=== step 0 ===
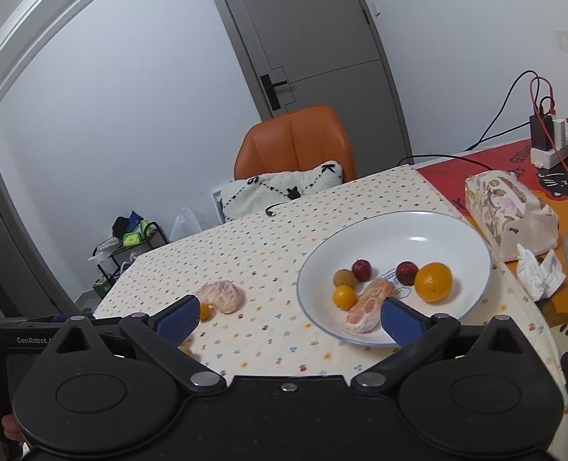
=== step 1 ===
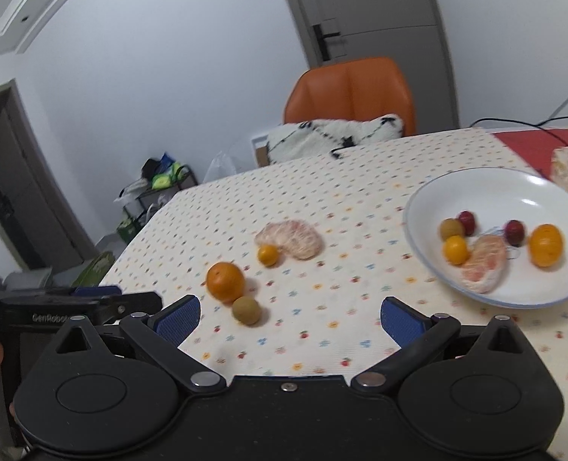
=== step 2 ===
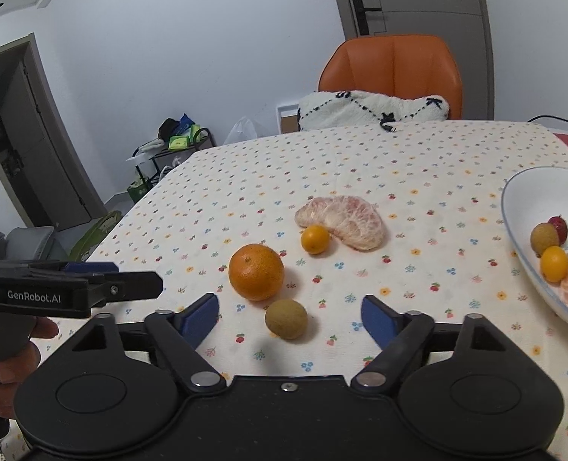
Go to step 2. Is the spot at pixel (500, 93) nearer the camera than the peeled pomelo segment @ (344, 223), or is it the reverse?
peeled pomelo segment @ (344, 223)

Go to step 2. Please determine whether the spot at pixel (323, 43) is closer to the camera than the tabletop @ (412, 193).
No

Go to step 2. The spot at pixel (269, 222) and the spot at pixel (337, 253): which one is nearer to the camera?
spot at pixel (337, 253)

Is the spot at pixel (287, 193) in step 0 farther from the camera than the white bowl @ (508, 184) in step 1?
Yes

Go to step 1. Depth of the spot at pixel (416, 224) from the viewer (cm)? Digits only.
24.6

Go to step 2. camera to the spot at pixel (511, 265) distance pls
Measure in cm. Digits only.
16.5

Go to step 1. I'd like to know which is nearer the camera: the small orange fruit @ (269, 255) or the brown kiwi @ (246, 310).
brown kiwi

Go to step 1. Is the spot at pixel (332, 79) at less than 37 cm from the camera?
No

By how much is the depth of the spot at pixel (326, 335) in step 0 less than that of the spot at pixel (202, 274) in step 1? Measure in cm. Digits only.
7.3

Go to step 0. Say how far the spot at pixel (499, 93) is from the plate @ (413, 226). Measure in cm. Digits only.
77.1

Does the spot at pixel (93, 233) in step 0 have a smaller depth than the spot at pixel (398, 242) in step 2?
No

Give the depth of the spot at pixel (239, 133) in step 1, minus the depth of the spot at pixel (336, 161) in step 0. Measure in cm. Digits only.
89.6

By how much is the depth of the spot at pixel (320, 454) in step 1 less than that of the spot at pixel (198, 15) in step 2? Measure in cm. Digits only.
129.0

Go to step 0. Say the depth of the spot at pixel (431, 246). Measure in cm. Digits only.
30.1

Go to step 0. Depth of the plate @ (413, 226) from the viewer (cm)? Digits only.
32.8

